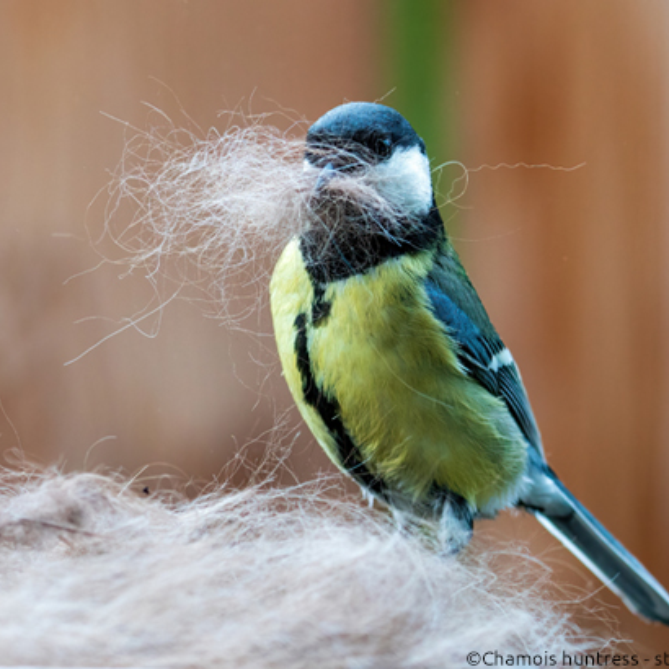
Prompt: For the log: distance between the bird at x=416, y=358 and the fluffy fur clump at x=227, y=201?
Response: ~4.9 cm

